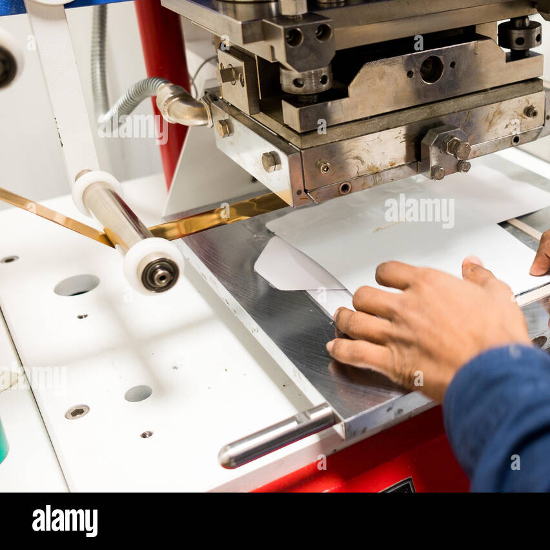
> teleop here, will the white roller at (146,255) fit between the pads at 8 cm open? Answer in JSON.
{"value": true}
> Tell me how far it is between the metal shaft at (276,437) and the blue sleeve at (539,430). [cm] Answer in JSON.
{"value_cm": 22.1}
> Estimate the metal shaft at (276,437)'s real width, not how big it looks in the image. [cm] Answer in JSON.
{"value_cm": 1.9}
